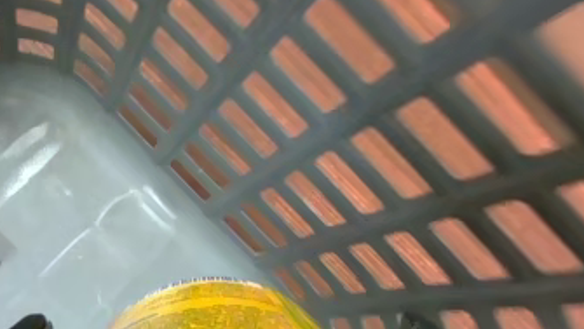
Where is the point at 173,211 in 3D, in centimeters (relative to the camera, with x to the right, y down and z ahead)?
(-6.0, 2.3, 27.9)

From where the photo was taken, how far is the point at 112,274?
0.263 m

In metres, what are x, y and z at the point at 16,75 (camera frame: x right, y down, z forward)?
(-0.133, -0.043, 0.258)

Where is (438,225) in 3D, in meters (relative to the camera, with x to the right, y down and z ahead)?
(0.044, 0.018, 0.179)

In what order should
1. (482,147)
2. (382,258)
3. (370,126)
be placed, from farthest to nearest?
(382,258)
(370,126)
(482,147)

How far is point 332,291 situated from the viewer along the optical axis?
248 mm

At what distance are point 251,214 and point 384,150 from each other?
9.4 cm

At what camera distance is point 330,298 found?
0.251 meters

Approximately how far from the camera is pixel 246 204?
0.808 ft

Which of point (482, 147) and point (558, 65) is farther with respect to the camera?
point (482, 147)

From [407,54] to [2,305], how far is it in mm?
205

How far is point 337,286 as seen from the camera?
24.2 cm

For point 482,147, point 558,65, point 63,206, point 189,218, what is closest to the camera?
point 558,65

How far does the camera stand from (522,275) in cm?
17.0

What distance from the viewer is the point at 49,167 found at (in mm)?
260

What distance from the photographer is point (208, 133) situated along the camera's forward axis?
0.738 ft

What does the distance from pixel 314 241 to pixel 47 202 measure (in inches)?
5.01

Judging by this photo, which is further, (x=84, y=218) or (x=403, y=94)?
(x=84, y=218)

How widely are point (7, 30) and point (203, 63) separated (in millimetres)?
103

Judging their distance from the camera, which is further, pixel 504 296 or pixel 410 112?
pixel 504 296

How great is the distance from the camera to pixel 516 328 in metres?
0.179
